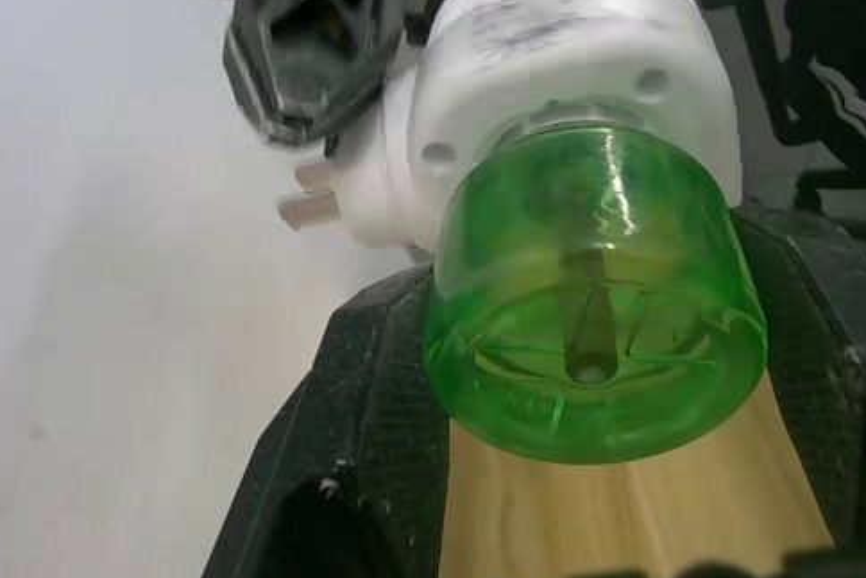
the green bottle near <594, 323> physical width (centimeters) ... 3.9
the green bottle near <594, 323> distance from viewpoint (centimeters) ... 8.2
